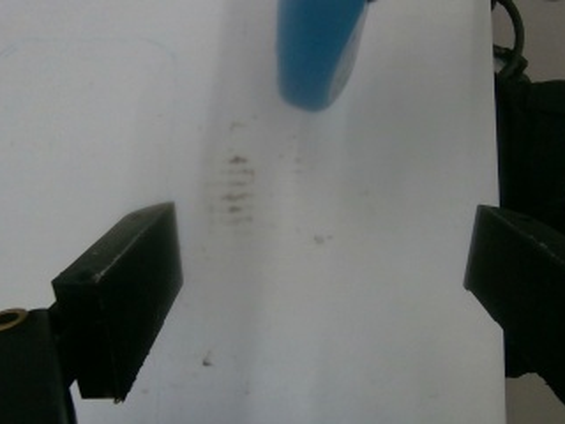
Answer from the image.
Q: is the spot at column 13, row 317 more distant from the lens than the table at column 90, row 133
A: no
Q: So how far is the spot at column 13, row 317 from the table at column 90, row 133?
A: approximately 33.4 cm
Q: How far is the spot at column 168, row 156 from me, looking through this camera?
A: approximately 35.4 cm
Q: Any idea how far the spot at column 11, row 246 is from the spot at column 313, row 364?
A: approximately 29.0 cm
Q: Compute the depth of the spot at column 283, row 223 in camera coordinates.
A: approximately 34.4 cm
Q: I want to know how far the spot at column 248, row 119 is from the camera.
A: approximately 35.8 cm
